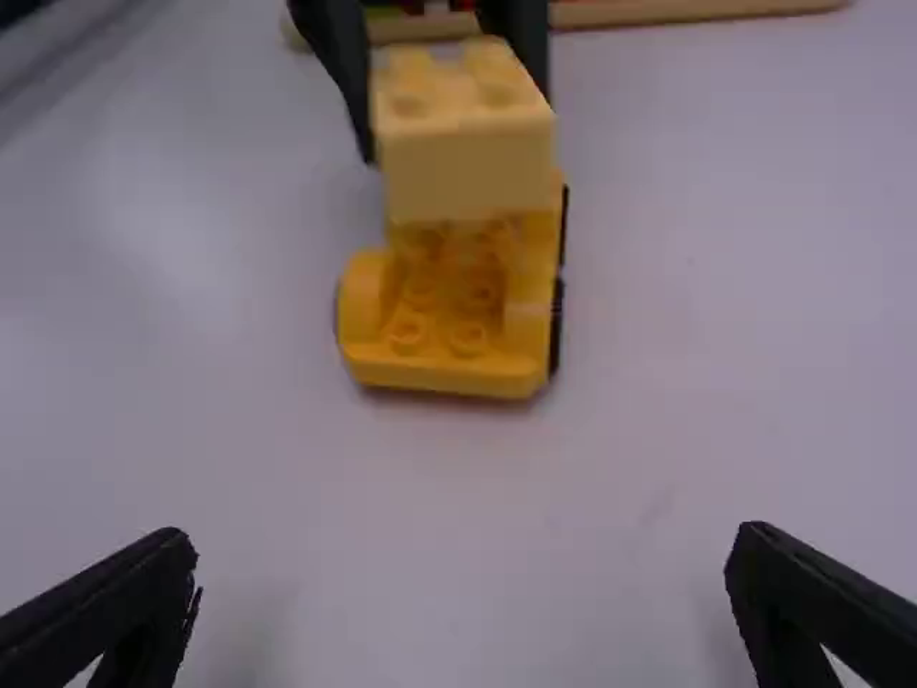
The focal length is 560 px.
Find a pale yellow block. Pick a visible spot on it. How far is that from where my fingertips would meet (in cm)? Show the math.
Where the fingertips would meet: pixel (464, 557), depth ≈ 9.5 cm
Pale yellow block: pixel (463, 128), depth ≈ 9.6 cm
Forward = object depth - fingertip depth = 9.6 - 9.5 = 0.1 cm
Right of the fingertips ≈ 0.0 cm
Down from the fingertips ≈ -7.3 cm
Distance = sqrt(forward^2 + right^2 + down^2) = sqrt(0.1^2 + 0.0^2 + (-7.3)^2) = 7.3 cm
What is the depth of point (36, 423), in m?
0.161
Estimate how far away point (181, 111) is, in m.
0.311
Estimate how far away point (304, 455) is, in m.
0.148
